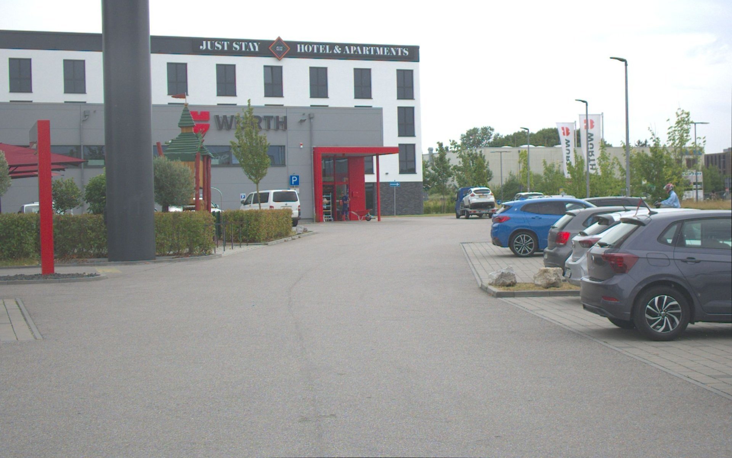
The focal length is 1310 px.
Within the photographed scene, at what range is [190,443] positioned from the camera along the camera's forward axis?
8516 millimetres

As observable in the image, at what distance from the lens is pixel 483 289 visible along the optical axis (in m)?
23.8

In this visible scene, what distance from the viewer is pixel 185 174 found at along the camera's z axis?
1655 inches

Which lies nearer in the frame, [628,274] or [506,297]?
[628,274]

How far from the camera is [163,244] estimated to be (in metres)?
33.5

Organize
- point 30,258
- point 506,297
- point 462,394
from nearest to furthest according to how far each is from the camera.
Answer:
point 462,394
point 506,297
point 30,258

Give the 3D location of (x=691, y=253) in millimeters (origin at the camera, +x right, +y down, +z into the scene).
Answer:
(3666, 322, 14615)

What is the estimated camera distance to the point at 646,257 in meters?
14.6

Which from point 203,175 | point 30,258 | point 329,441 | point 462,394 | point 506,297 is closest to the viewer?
point 329,441

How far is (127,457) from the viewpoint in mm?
8066

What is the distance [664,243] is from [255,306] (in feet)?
25.2

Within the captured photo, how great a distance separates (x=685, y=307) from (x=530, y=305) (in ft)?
18.1

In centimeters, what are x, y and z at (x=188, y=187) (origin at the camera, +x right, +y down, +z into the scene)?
(-563, -117, 4194)

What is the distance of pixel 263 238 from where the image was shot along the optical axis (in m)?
44.2

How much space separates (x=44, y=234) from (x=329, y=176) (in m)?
43.4

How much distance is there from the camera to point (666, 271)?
14535mm

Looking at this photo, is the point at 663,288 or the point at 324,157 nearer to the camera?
the point at 663,288

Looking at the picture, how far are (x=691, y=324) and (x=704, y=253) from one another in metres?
0.80

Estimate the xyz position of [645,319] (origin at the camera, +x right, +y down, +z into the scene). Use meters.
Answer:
(3.16, 1.05, 14.64)

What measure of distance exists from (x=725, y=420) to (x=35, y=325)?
10.7m

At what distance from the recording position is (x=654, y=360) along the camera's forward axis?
13.1 m

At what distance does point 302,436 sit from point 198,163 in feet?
132

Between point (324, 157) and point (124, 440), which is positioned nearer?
point (124, 440)
